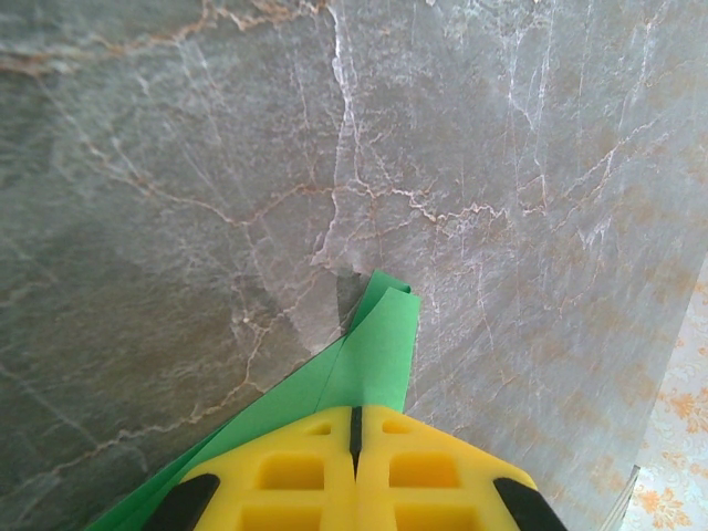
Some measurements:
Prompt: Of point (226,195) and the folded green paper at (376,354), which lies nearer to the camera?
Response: point (226,195)

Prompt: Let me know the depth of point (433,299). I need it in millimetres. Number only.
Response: 105

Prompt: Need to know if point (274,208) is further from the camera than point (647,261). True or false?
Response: false

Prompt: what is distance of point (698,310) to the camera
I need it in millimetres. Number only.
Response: 490

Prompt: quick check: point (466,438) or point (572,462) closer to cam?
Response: point (466,438)

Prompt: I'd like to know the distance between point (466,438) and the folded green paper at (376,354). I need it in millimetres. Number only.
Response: 72

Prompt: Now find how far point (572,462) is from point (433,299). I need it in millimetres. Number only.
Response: 231

